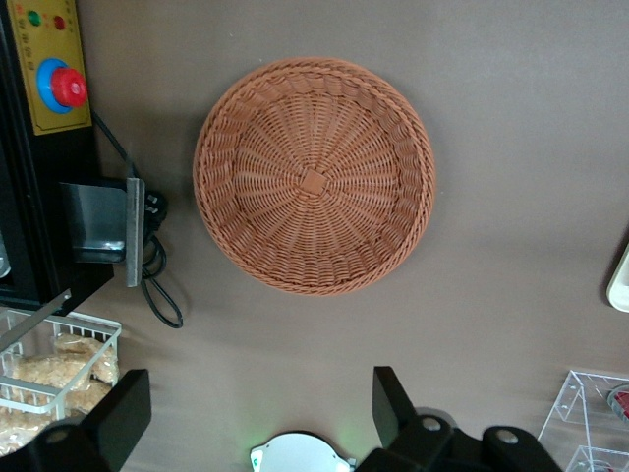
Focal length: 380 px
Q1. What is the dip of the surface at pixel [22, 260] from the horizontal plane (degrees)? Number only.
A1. 4

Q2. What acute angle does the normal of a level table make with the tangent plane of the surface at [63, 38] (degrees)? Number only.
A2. 1

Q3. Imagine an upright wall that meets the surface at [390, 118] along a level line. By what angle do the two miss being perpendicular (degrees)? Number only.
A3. 64

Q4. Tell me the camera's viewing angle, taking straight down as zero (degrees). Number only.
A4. 23

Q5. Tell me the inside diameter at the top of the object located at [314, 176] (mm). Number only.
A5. 272

